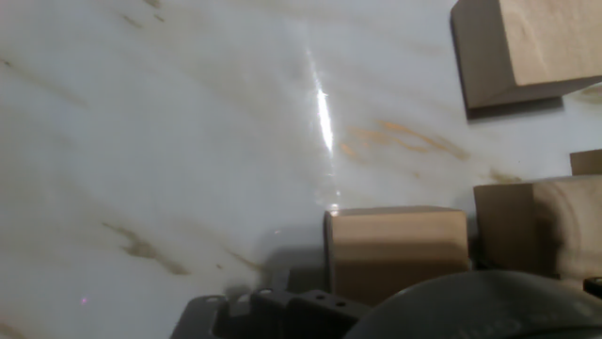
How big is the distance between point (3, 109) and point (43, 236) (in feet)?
0.257

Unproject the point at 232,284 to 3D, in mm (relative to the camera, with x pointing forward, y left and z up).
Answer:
(245, 43, -65)

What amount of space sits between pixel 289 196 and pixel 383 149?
6.2 cm

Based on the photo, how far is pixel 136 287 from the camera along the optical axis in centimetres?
24.5

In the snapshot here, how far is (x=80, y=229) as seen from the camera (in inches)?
9.69

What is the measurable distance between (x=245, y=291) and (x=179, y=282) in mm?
39

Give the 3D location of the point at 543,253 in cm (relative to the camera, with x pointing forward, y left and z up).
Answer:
(18.7, -10.4, -3.6)

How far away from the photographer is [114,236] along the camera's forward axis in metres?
0.246

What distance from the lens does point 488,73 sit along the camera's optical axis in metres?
0.216

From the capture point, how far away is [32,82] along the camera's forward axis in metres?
0.250

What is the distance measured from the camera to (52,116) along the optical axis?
249 millimetres

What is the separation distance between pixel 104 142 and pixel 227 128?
7.1 centimetres

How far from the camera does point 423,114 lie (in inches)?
9.89

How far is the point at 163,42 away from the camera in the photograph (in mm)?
252

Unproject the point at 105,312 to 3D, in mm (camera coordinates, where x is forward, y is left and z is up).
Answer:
(244, 115, -80)

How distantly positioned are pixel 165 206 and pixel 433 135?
162 millimetres

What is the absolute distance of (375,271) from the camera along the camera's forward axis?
0.619ft

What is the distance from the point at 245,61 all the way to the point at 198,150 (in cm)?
5.9
